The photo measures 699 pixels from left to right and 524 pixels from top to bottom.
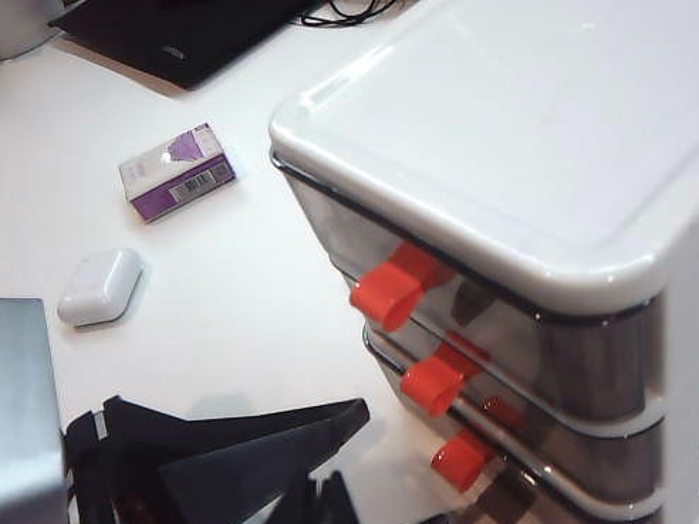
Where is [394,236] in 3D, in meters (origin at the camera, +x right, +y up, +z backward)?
(0.012, 0.007, -0.167)

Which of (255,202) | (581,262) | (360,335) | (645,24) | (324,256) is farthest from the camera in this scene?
(255,202)

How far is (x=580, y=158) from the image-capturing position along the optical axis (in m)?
0.146

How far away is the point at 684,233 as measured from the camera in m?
0.123

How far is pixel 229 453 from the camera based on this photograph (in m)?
0.219

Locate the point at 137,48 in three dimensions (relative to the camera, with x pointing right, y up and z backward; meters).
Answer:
(-0.218, 0.219, -0.673)

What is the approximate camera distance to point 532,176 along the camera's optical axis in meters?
0.147

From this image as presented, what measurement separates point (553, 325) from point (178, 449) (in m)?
0.136

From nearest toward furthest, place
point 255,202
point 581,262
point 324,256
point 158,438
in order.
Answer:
point 581,262, point 158,438, point 324,256, point 255,202

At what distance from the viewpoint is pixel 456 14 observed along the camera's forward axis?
0.213 meters

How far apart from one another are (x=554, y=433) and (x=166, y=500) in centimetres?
12.8

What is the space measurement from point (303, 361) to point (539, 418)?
180mm

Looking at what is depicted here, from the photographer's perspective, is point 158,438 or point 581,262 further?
point 158,438

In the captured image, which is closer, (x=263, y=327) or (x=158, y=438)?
(x=158, y=438)

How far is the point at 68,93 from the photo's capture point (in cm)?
71.0

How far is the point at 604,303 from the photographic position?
0.124 meters

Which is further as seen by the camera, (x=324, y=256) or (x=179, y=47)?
(x=179, y=47)

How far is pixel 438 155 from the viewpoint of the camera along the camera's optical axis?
0.164 m

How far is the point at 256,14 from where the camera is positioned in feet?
2.106

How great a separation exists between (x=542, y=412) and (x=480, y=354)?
0.074 ft

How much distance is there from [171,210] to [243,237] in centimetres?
8.0

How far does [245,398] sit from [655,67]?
25.4 centimetres

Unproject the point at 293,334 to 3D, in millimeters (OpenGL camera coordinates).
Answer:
(-31, -40, -361)
